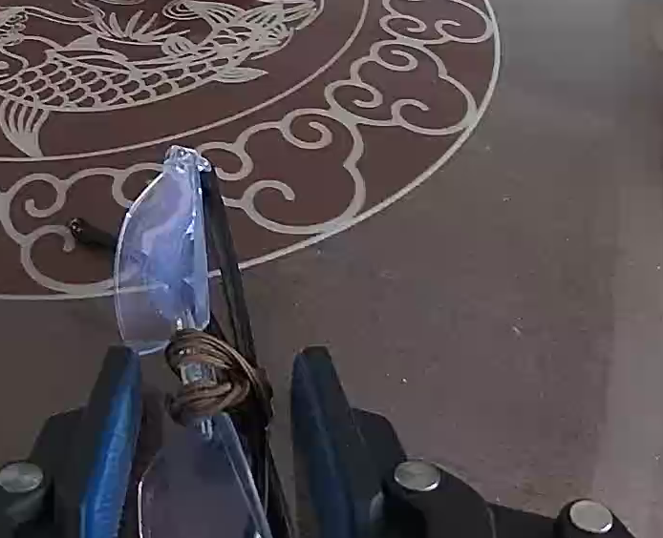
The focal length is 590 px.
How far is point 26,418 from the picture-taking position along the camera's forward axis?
0.118 meters

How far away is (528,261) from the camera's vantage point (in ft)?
0.515

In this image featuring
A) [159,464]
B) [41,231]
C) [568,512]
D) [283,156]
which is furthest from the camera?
[283,156]

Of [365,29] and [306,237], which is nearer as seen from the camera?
[306,237]

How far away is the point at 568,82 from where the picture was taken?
0.675ft

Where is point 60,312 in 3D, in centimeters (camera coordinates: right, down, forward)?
(-6.6, 1.2, 13.5)

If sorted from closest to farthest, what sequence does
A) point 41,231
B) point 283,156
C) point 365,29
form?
point 41,231 < point 283,156 < point 365,29

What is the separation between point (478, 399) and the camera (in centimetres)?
13.4

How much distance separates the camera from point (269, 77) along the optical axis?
191mm

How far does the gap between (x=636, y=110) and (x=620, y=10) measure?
0.275 ft

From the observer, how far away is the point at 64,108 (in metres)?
0.176

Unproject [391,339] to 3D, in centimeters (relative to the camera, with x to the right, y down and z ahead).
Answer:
(1.5, 1.7, 14.0)

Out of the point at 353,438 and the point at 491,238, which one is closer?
the point at 353,438

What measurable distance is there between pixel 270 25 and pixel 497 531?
0.627 feet

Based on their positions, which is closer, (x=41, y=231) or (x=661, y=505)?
(x=661, y=505)

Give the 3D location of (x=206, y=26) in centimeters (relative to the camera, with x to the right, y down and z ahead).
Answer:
(-4.5, -9.2, 20.7)

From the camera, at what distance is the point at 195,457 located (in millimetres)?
117

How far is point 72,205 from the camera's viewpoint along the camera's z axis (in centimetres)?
15.4

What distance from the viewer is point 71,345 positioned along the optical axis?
0.130 meters

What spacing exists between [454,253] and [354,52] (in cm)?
9.0

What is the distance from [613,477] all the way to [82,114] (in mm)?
187
